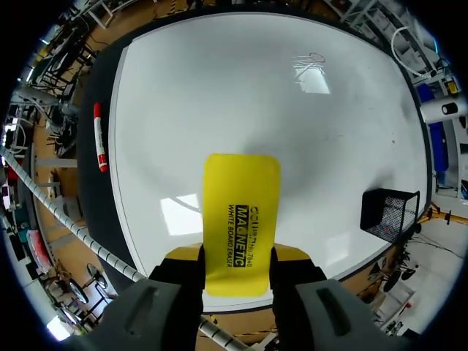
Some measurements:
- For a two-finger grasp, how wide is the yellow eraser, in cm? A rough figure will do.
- 5 cm
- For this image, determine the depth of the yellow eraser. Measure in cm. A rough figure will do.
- 9 cm
